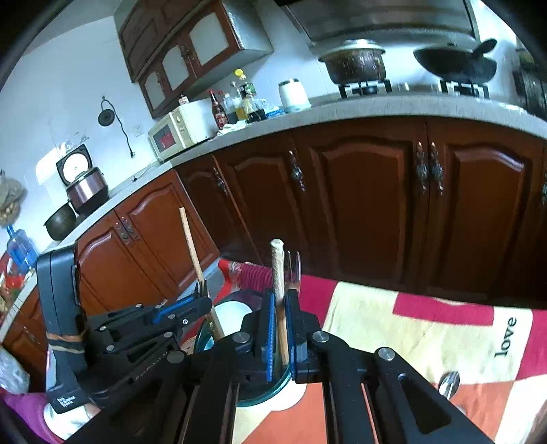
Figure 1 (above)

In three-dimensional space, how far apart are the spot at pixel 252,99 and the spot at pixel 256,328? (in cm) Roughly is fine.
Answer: Roughly 98 centimeters
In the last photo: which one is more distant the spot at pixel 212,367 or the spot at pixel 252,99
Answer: The spot at pixel 252,99
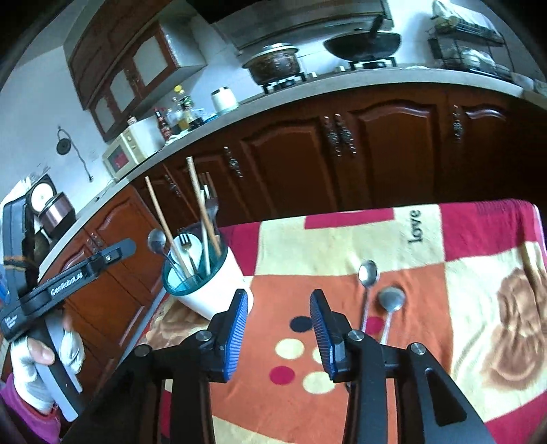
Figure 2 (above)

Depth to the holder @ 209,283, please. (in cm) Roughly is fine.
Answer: Roughly 26 centimeters
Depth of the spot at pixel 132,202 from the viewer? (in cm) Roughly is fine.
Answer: Roughly 106 centimeters
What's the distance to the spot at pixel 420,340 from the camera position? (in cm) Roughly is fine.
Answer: Roughly 20 centimeters
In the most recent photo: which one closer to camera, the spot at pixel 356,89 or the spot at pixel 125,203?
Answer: The spot at pixel 356,89
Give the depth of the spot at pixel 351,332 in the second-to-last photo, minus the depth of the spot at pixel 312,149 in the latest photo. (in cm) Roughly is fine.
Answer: -40 centimeters
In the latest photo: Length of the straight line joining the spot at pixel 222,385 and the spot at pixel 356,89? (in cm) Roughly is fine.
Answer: Roughly 76 centimeters
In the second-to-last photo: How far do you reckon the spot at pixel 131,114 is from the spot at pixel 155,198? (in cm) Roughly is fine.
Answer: Roughly 91 centimeters
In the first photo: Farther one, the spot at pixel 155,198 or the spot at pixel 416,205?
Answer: The spot at pixel 155,198
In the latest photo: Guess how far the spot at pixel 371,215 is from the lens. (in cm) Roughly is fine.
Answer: Roughly 33 centimeters
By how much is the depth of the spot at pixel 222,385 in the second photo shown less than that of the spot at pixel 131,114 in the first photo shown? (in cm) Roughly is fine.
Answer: 89 centimeters
